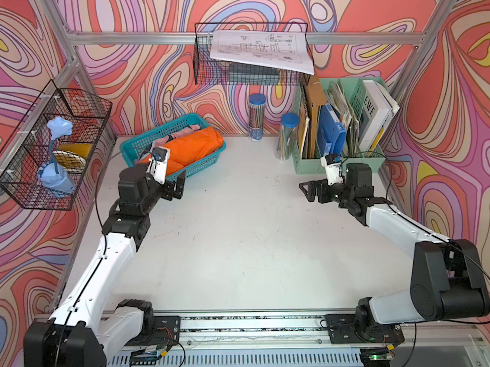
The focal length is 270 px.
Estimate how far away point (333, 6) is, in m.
0.867
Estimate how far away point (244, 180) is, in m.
1.080
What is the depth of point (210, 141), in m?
1.035
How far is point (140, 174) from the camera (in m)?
0.597
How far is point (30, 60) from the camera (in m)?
0.764
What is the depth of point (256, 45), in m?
0.853
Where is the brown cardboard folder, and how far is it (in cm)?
(315, 91), 90.3 cm
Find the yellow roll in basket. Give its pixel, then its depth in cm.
(70, 157), 71.6 cm
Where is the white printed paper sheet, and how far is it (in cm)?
(280, 50), 84.6 cm
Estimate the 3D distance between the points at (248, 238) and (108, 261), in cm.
52.2
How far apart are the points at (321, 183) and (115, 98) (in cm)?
86.4
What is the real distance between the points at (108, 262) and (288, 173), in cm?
77.0
